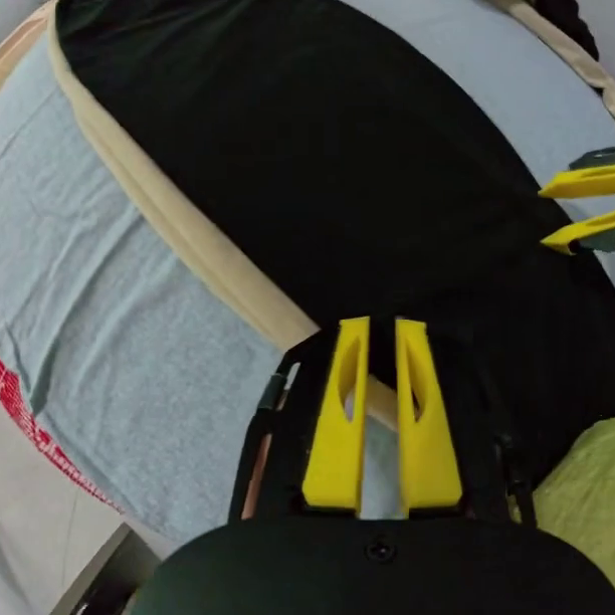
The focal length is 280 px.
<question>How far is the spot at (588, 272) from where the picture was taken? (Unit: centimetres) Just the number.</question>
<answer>20.9</answer>
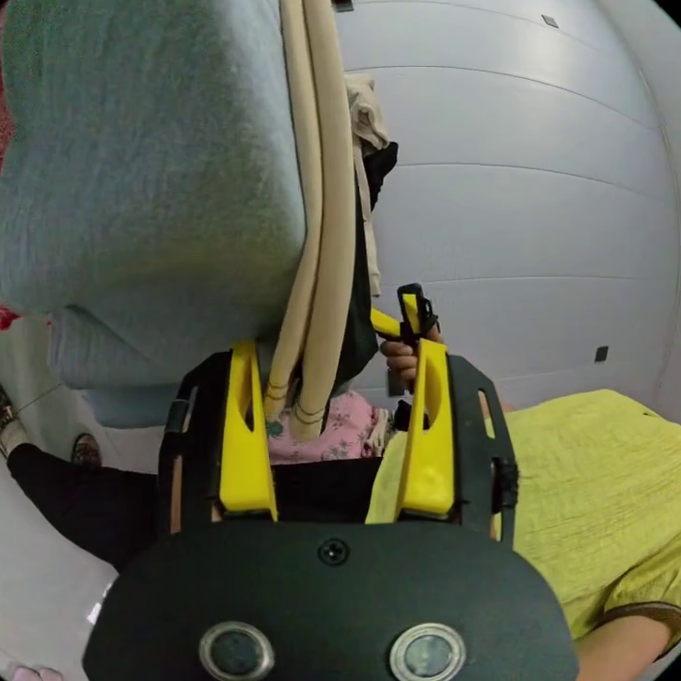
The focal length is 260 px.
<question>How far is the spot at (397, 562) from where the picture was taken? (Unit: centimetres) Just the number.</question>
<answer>4.3</answer>
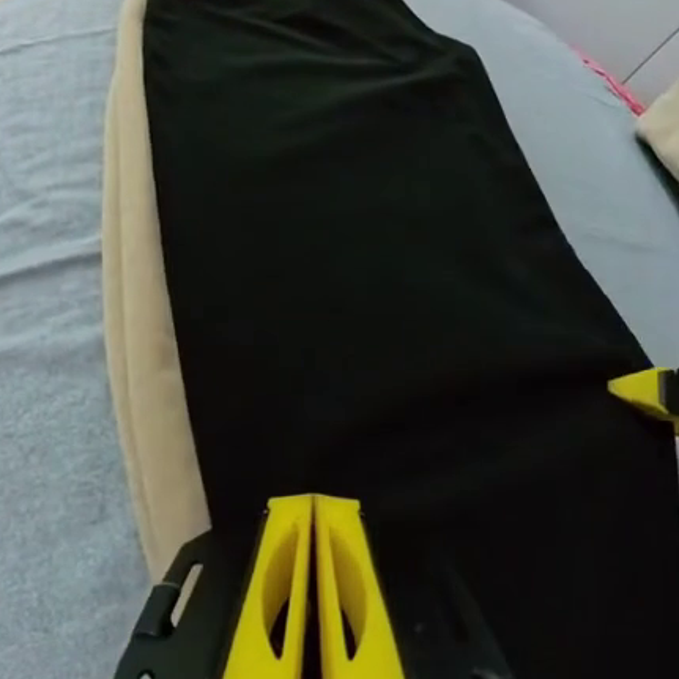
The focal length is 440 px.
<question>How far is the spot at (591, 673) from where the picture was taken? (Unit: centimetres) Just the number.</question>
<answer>18.4</answer>
